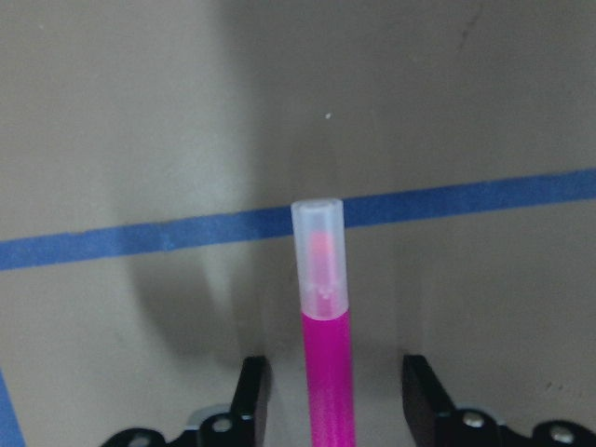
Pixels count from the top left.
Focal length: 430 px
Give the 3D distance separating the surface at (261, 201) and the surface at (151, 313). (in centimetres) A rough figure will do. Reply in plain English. They're about 5 cm apart.
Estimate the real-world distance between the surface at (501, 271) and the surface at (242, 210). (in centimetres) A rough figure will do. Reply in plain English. Somewhere around 9 cm.
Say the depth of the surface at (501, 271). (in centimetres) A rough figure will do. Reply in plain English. I'd say 14 cm.
